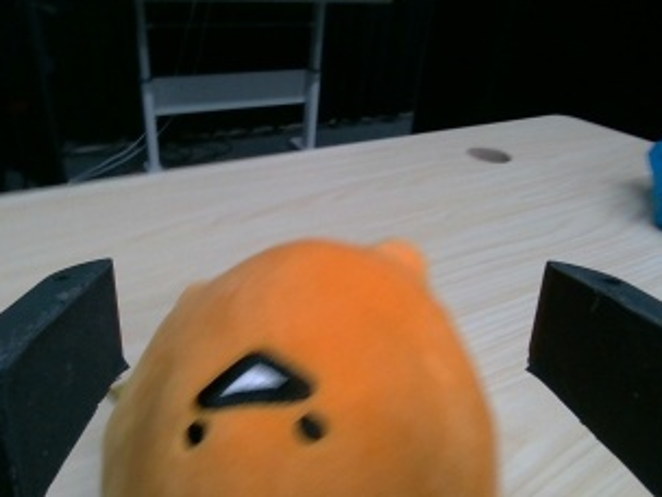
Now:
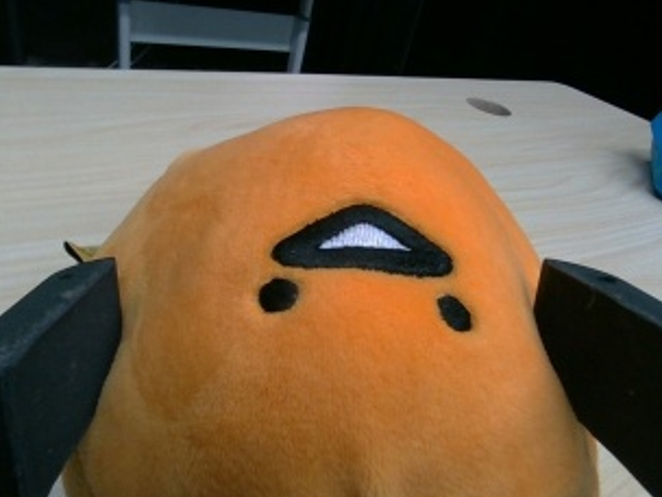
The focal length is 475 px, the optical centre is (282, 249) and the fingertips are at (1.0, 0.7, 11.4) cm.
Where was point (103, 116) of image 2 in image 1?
[139, 223]
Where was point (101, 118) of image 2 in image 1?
[137, 226]
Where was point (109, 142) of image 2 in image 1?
[147, 249]
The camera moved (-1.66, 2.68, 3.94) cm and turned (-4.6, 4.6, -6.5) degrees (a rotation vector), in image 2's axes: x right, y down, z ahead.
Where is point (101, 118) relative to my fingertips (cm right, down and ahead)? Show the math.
Match in image 1: (137, 226)
Lens distortion: small
Corrected for the turn = (137, 226) rotated by (4.6, -4.6, 6.5) degrees = (99, 167)
Disparity in y = 167 − 118 = 49 px
Pixels from centre = 167 − 249 = -82 px
Depth = (focal length × move down − pixels from centre × move ahead) / disparity = (475 × 2.68 − (-82) × 3.94) / 49 = (1273 − (-323.08)) / 49 = 1596.08 / 49 = 32.6 cm
Right of the camera ≈ -12.6 cm
Down from the camera ≈ -9.1 cm
Offset = (right, down, depth) − fingertips = (-12.6, -9.1, 32.6) − (1.0, 0.7, 11.4) = (-13.6, -9.8, 21.2) cm
Between the fingers? no
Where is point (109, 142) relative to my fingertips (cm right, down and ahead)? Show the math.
Match in image 1: (147, 249)
Lens distortion: small
Corrected for the turn = (147, 249) rotated by (4.6, -4.6, 6.5) degrees = (107, 192)
Disparity in y = 192 − 142 = 50 px
Pixels from centre = 192 − 249 = -57 px
Depth = (focal length × move down − pixels from centre × move ahead) / disparity = (475 × 2.68 − (-57) × 3.94) / 50 = (1273 − (-224.58)) / 50 = 1497.58 / 50 = 30.0 cm
Right of the camera = (x − centre x) × depth / focal length = (109 − 282) × 30.0 / 475 = -10.9 cm
Down from the camera = (y − centre y) × depth / focal length = (142 − 249) × 30.0 / 475 = -6.8 cm
Offset = (right, down, depth) − fingertips = (-10.9, -6.8, 30.0) − (1.0, 0.7, 11.4) = (-11.9, -7.5, 18.6) cm
Between the fingers? no
